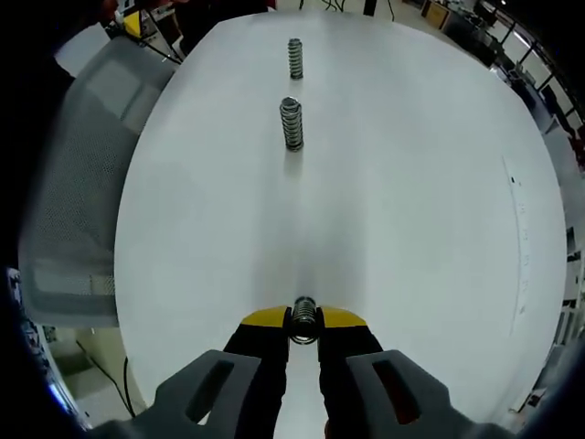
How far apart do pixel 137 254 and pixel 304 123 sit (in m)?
0.230

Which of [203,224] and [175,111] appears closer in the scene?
[203,224]

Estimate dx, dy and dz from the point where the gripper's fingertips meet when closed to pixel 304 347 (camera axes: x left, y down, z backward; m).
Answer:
(0.000, 0.042, -0.012)

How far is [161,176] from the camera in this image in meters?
0.172

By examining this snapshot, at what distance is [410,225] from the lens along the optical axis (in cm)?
15.4

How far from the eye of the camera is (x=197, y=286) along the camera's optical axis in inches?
5.88

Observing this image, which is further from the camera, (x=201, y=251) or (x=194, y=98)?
(x=194, y=98)

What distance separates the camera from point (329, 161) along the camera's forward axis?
0.167 m

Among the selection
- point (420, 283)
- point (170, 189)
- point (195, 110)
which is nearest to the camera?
point (420, 283)

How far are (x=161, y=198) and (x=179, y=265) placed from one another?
76 mm

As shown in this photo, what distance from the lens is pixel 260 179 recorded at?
0.543 ft

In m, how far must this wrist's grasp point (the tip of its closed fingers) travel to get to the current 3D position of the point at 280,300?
0.029

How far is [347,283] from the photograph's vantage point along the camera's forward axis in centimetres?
14.7

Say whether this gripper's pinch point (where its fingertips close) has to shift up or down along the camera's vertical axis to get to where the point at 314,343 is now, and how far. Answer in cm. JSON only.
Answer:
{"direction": "down", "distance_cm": 3.8}

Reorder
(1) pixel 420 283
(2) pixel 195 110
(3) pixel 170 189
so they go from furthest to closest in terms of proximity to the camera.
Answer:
(2) pixel 195 110
(3) pixel 170 189
(1) pixel 420 283

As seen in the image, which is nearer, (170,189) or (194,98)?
(170,189)

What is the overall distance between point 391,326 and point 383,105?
232 mm

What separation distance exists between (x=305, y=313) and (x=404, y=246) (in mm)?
103

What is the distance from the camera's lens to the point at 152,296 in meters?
0.147

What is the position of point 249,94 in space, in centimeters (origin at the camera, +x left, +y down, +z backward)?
(6.1, -15.3, -18.8)

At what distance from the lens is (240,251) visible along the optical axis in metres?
0.154

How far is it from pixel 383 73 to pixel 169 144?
29.9 cm

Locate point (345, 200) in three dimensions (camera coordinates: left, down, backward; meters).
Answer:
(-0.039, -0.019, -0.160)

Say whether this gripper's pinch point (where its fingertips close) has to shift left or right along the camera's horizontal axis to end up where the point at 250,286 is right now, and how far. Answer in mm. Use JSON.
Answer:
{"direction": "left", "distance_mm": 44}

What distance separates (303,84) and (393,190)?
0.528ft

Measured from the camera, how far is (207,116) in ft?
0.602

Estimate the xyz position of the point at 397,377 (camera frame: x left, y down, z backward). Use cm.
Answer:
(-3.2, 5.0, -4.2)
